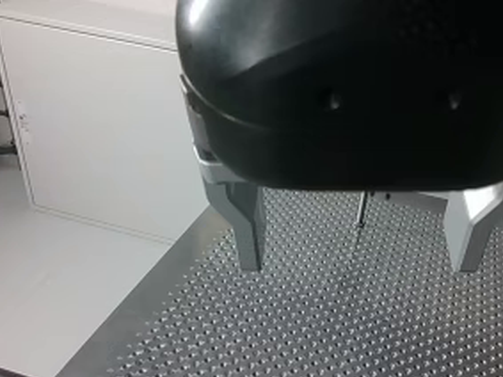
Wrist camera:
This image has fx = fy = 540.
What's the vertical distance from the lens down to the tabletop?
It's 19.4 in up.
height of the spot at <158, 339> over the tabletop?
Its height is 0.0 in.
